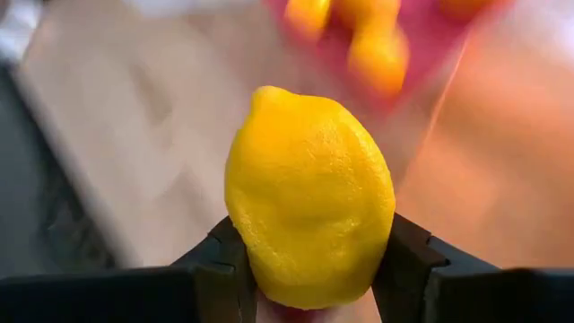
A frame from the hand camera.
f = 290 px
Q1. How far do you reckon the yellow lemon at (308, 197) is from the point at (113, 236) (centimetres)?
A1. Best guess: 29.4 cm.

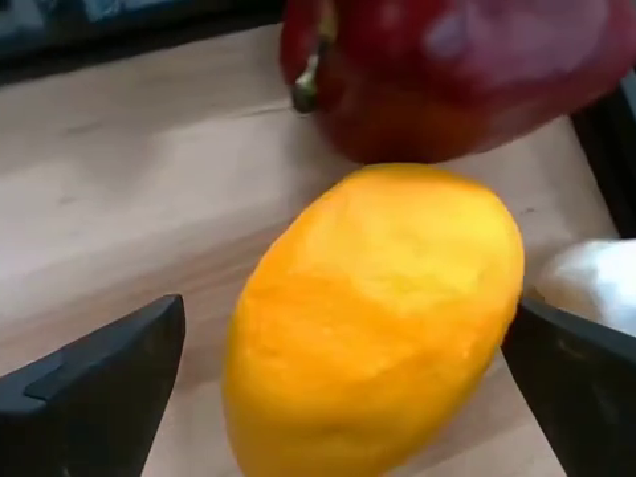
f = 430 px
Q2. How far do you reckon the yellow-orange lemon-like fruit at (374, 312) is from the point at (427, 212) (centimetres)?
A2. Best guess: 2.4 cm.

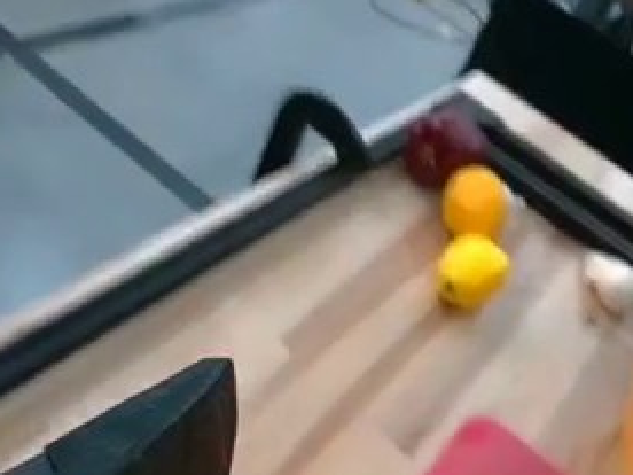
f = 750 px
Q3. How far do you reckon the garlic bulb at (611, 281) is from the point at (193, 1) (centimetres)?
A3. Best guess: 233.1 cm.

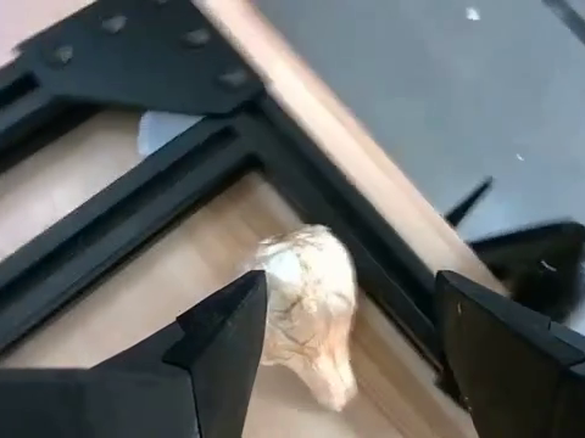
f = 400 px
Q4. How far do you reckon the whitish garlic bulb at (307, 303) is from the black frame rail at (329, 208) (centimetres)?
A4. Best guess: 4.3 cm.

